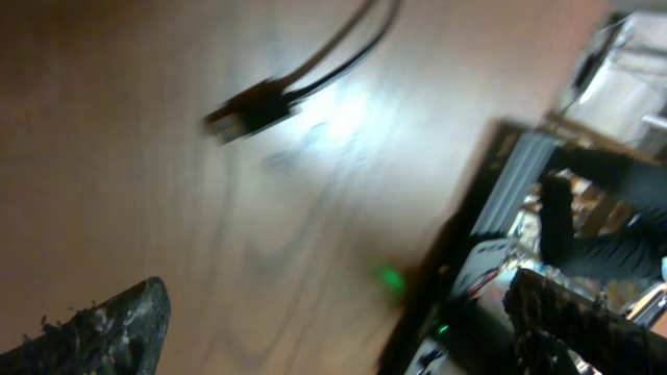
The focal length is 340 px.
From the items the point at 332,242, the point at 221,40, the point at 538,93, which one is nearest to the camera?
the point at 221,40

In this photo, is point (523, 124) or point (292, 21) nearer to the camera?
point (292, 21)

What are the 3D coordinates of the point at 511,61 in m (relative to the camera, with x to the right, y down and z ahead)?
(0.133, -0.091, 0.246)

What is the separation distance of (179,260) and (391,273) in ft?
0.61

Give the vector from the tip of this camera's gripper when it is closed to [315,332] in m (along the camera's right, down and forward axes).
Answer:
(-0.013, 0.092, 0.197)

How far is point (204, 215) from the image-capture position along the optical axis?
0.18m

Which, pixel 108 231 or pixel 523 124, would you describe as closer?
pixel 108 231

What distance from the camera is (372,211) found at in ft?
0.82

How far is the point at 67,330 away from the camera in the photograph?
0.223ft

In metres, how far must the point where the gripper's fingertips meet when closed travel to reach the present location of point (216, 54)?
0.12

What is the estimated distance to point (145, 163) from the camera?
152 mm

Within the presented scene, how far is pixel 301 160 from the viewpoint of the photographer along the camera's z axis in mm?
195

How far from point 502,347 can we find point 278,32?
148 millimetres

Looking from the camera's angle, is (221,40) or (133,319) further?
(221,40)

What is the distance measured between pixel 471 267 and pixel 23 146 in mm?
324

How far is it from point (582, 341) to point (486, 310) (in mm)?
294

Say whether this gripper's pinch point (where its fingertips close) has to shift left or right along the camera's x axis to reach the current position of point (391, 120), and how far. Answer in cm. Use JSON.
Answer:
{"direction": "right", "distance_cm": 3.9}

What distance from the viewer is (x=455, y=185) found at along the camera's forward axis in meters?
0.29

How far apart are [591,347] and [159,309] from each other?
0.323 ft

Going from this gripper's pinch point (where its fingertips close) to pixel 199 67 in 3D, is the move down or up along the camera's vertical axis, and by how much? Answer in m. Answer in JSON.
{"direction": "up", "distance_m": 0.086}

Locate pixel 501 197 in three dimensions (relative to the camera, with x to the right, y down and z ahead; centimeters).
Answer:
(15.2, 1.0, 29.9)

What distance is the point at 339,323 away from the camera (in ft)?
1.00

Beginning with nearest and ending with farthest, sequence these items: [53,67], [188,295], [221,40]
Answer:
[53,67] → [221,40] → [188,295]

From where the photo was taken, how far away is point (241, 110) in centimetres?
16.3

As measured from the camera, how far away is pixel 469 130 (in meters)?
0.26

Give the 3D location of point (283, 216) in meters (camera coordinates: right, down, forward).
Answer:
(-0.029, 0.019, 0.209)

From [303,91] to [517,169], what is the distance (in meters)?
0.21
